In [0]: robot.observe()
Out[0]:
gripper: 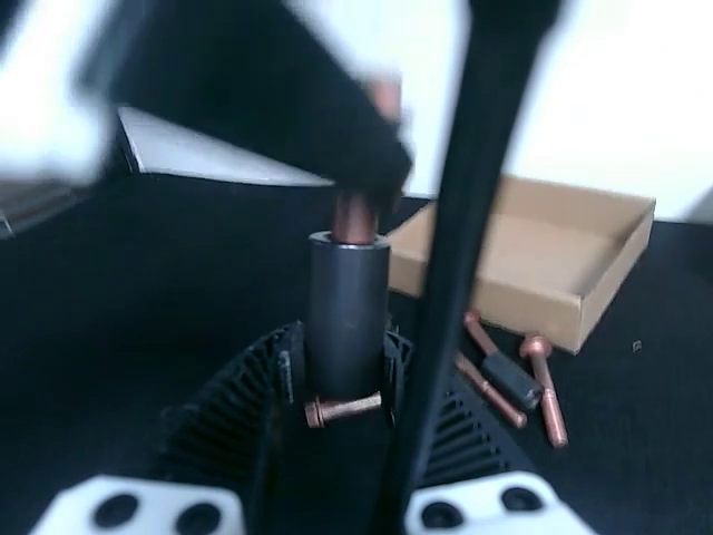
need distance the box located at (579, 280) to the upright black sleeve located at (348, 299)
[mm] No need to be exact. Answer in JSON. {"result_mm": 289}
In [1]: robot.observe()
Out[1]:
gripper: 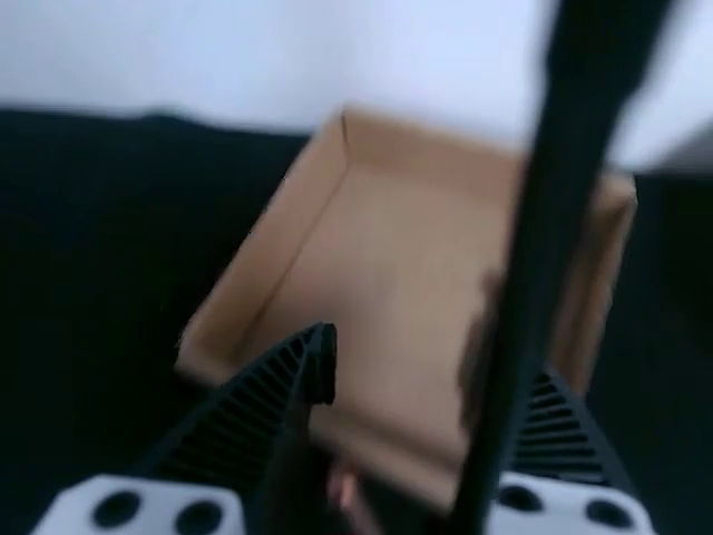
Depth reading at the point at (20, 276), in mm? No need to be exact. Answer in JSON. {"result_mm": 298}
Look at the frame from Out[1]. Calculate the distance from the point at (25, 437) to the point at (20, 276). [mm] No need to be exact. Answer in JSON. {"result_mm": 103}
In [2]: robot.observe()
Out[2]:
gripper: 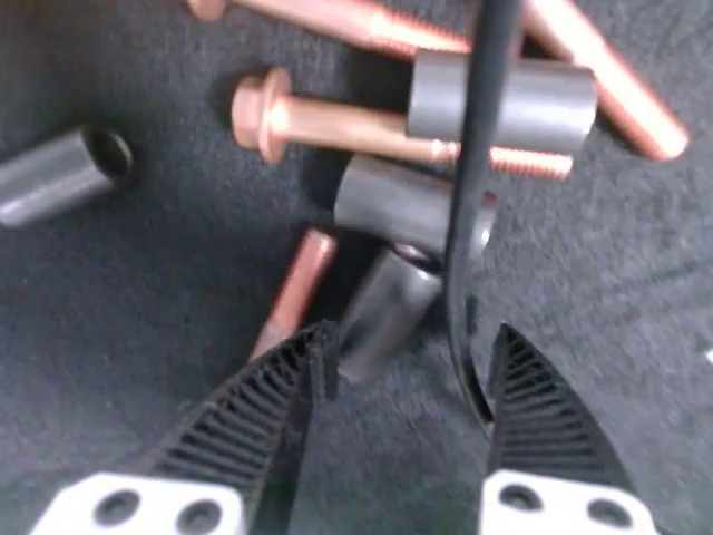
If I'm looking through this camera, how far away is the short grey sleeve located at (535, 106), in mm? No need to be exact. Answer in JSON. {"result_mm": 100}
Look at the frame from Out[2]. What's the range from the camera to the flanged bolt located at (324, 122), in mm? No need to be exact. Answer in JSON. {"result_mm": 118}
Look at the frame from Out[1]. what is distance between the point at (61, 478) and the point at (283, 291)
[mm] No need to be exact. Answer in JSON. {"result_mm": 131}
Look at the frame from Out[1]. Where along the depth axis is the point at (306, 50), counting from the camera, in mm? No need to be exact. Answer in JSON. {"result_mm": 258}
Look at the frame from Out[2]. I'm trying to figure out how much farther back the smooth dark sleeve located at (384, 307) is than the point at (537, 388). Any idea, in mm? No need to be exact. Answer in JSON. {"result_mm": 24}
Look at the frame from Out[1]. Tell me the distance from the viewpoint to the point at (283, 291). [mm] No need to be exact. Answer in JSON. {"result_mm": 255}
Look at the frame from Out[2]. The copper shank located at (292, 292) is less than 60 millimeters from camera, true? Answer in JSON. {"result": false}
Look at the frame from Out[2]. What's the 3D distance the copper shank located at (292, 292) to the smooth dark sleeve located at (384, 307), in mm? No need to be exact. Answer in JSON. {"result_mm": 26}
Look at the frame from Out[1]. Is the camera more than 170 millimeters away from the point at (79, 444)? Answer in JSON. {"result": true}
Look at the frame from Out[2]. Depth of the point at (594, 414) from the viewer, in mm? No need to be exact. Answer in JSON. {"result_mm": 134}
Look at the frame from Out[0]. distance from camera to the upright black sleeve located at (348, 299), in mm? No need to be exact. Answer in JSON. {"result_mm": 114}
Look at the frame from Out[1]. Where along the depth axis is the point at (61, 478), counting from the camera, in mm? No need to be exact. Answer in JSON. {"result_mm": 230}
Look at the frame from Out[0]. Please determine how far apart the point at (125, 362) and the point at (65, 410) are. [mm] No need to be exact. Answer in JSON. {"result_mm": 46}
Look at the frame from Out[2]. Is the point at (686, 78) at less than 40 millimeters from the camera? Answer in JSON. {"result": false}
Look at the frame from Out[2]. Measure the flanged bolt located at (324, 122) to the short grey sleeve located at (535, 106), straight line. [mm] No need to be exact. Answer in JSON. {"result_mm": 47}
